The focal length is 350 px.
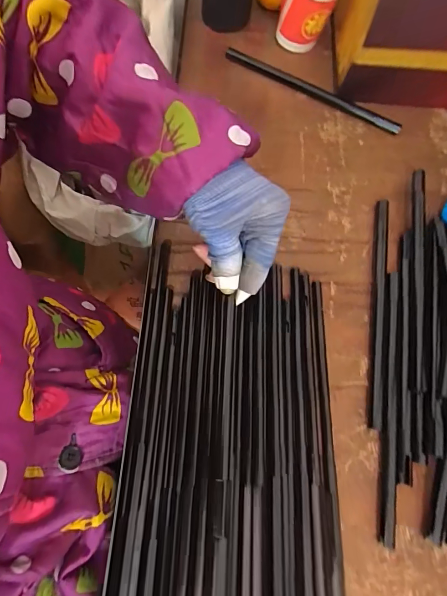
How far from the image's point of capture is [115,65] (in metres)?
0.22

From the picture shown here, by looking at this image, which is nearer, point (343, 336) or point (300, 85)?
point (343, 336)

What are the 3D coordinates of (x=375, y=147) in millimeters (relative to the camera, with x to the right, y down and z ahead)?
(177, -178, 407)

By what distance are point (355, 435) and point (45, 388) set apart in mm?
276

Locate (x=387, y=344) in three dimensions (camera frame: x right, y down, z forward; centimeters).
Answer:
(15.2, 4.2, 33.5)

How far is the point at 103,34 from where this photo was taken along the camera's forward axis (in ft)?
0.72

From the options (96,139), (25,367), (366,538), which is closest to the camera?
(25,367)

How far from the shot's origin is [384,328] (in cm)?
33.9

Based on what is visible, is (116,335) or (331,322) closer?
(331,322)

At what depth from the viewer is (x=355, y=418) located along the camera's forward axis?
31.4 centimetres

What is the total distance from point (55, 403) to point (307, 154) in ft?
1.20

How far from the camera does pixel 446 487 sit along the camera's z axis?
0.29 meters

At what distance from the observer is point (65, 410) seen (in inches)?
12.04

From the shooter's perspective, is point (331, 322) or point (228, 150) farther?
point (331, 322)

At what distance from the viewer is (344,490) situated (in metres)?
0.30

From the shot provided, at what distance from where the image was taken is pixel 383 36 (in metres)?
0.33

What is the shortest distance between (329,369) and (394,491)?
10.7 centimetres

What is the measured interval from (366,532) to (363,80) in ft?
1.54

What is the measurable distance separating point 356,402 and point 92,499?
9.36 inches

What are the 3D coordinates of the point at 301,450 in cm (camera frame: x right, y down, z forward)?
(6.9, 13.7, 32.2)

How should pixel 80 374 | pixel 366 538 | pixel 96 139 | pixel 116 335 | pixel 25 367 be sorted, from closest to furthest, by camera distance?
pixel 25 367 → pixel 96 139 → pixel 366 538 → pixel 80 374 → pixel 116 335

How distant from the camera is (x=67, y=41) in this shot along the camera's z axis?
0.22 m

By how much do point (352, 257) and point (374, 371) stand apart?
115mm
